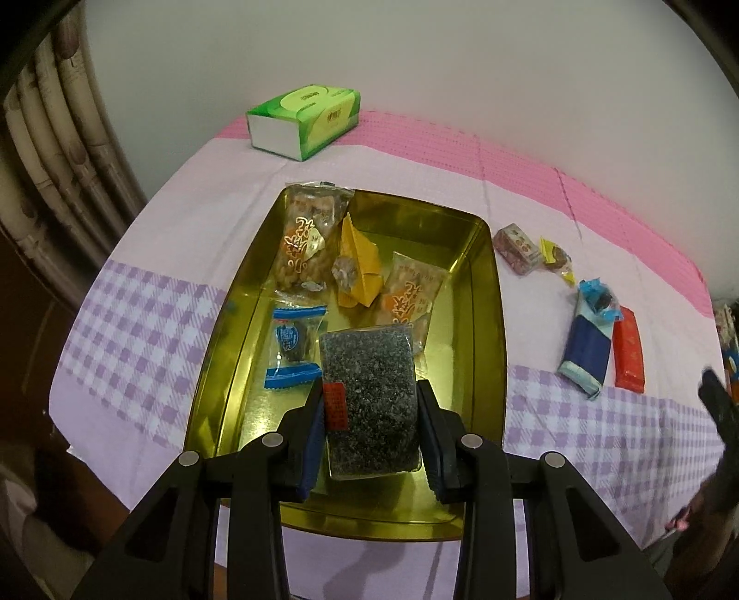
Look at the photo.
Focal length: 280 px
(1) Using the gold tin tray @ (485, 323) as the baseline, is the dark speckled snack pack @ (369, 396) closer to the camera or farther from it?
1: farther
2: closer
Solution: 2
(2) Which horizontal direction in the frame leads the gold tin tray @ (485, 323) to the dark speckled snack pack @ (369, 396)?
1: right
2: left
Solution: 2
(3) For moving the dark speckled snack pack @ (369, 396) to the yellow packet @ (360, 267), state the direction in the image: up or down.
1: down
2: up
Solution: 2
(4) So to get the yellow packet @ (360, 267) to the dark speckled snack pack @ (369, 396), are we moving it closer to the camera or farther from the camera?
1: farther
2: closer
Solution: 2
